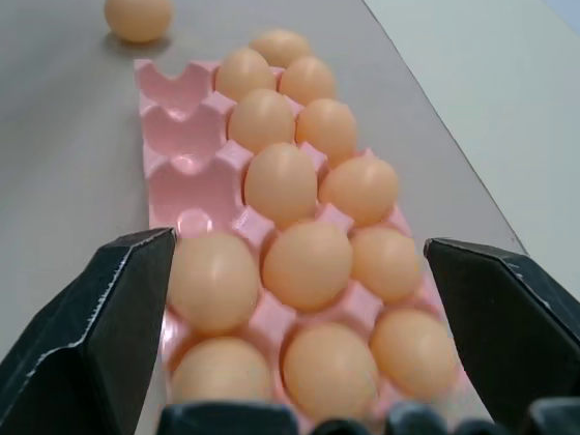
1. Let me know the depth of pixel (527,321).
Roughly 6.8 cm
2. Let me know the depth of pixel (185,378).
Roughly 14.6 cm
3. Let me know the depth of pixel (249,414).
Roughly 5.1 cm
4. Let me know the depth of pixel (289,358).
Roughly 16.6 cm
